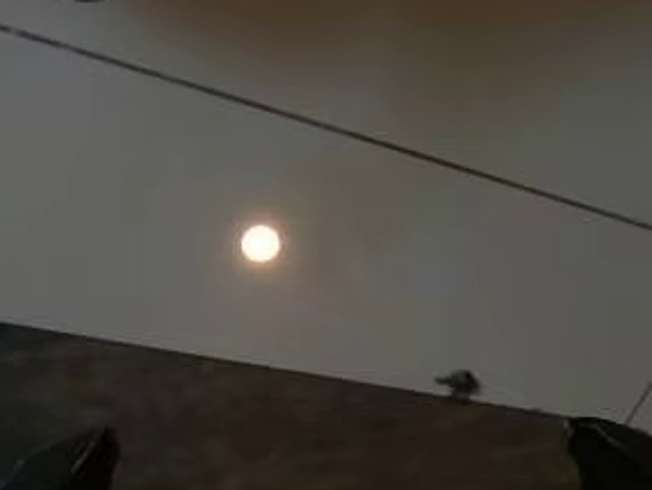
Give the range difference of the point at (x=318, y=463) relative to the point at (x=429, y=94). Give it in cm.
13.3
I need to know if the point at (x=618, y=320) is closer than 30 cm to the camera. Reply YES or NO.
NO
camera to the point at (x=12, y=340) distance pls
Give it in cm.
66.6
